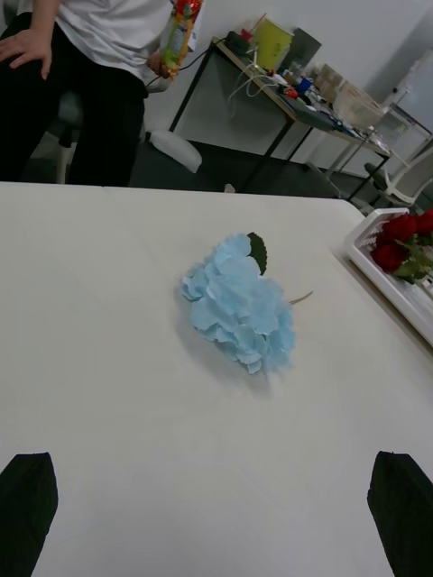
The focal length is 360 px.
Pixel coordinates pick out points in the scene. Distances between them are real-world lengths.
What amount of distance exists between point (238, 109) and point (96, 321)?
104.13 inches

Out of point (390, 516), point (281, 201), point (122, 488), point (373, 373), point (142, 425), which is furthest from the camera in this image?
point (281, 201)

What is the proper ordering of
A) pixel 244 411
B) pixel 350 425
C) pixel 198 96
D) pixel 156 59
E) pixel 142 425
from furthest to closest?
pixel 198 96 > pixel 156 59 > pixel 350 425 > pixel 244 411 > pixel 142 425

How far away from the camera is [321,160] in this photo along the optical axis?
3858 mm

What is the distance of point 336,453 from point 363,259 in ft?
1.53

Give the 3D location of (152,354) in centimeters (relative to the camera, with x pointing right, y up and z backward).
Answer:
(-6.3, -6.7, -35.6)

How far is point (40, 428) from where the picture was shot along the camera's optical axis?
0.857 ft

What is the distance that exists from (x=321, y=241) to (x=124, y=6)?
104.7cm

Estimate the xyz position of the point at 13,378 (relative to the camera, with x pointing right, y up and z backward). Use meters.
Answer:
(-0.157, -0.070, -0.274)

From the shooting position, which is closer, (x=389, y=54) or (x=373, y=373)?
(x=373, y=373)

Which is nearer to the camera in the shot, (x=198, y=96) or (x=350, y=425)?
(x=350, y=425)

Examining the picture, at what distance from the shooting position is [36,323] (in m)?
0.31

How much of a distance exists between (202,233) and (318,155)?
3675 millimetres

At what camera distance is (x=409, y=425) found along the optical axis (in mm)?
507

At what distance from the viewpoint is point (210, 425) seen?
337 mm

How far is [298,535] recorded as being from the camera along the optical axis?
310mm

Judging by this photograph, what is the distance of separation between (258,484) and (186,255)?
0.966 feet

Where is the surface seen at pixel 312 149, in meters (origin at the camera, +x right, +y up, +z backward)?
(1.016, 1.449, -3.649)

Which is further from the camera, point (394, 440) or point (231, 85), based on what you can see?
point (231, 85)

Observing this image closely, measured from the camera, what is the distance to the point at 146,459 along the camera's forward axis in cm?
28.7

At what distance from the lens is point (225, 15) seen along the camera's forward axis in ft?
6.48

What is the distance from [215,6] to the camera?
190.5 cm

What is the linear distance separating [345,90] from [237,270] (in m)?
2.68
